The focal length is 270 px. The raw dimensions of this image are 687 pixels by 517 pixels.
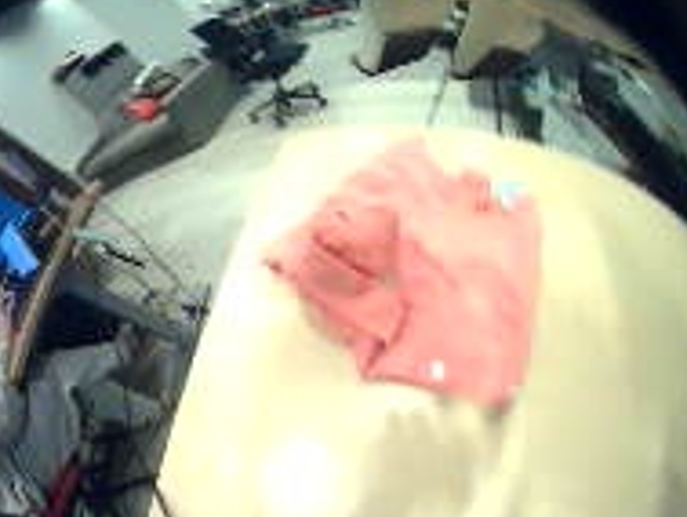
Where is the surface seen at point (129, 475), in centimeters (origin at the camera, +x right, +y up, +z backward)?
(-114.3, -106.5, -81.8)

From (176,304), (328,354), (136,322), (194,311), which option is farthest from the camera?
(176,304)

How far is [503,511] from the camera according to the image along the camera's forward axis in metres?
0.166

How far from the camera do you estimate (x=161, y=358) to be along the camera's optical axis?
1.188m

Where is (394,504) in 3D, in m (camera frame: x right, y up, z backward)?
(0.062, -0.217, -0.185)

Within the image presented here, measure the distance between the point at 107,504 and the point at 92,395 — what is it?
756 millimetres

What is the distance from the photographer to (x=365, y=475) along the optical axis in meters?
0.205

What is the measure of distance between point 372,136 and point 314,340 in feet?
1.319

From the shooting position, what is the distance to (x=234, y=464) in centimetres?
22.4

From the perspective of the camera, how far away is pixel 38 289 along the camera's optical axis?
533 millimetres

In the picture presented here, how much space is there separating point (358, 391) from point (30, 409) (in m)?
1.011

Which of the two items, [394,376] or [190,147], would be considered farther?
[190,147]

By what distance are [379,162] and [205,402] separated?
381 mm

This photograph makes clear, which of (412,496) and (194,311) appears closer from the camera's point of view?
(412,496)

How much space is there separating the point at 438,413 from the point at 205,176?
2.469 meters

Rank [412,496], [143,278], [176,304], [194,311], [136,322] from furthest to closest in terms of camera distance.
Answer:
[143,278] → [176,304] → [194,311] → [136,322] → [412,496]

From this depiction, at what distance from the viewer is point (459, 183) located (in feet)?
1.142

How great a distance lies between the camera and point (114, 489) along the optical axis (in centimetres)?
65.2

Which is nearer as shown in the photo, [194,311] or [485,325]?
[485,325]

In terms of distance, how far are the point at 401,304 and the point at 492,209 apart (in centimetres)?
17.1

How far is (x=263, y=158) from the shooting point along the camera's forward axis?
2.078 metres

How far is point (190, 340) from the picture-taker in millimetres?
1190

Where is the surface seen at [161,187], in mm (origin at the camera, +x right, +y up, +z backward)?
(-1672, 833, -2402)
